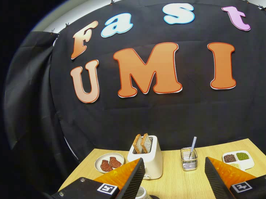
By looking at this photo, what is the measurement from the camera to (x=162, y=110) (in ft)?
2.056

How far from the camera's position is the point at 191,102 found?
562mm

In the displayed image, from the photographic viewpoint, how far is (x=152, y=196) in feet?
1.029

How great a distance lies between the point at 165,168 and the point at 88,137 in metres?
0.693

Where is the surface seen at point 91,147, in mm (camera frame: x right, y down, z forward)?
(-397, 448, 937)

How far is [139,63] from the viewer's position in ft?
2.031

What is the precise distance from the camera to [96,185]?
72mm

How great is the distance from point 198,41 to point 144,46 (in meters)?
0.290

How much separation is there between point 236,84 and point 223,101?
0.133 meters

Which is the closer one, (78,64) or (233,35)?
(233,35)

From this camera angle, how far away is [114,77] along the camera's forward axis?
0.698 m

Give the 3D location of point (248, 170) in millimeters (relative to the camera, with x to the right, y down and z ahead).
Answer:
(460, 357, 237)

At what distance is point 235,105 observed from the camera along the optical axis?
0.470 m

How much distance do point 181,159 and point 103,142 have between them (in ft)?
1.974

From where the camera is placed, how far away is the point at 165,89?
0.596 meters

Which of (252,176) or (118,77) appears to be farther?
(118,77)

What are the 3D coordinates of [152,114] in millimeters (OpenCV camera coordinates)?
(110, 93, 651)

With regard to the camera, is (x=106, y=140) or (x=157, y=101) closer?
(x=157, y=101)

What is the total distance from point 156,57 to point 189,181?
0.701 metres

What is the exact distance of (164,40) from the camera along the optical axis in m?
0.552

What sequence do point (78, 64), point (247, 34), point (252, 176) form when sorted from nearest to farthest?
point (252, 176), point (247, 34), point (78, 64)

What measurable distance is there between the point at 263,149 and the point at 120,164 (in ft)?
3.345

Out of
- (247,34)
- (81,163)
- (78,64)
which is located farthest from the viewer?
(78,64)
